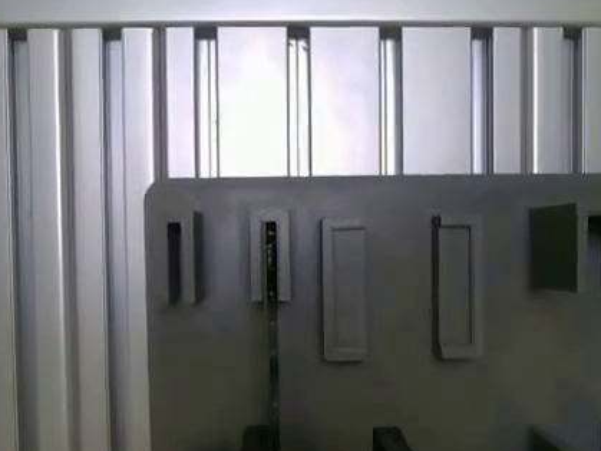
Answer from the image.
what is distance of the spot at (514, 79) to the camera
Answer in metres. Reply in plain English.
The z-distance from the camera to the spot at (514, 79) is 0.25 metres.
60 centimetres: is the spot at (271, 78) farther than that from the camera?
Nope
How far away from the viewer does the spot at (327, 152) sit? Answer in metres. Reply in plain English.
The z-distance from the camera to the spot at (327, 152) is 0.24 metres.
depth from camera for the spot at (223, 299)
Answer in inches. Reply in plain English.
Looking through the camera, the spot at (223, 299) is about 9 inches away.
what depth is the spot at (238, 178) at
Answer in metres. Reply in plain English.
In camera coordinates, the spot at (238, 178) has a depth of 0.24 metres.
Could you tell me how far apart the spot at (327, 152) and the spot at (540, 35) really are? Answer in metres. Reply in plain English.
The distance from the spot at (327, 152) to the spot at (540, 35) is 0.11 metres.
